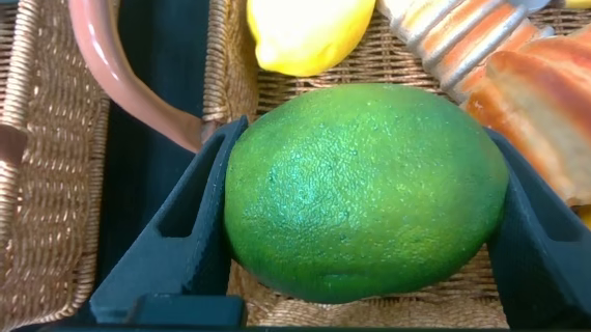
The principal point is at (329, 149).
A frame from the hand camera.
Give the 3D coordinates of the croissant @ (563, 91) relative to the camera origin, in millimeters, with the axis convention x right, y down, z forward.
(94, -23, 135)
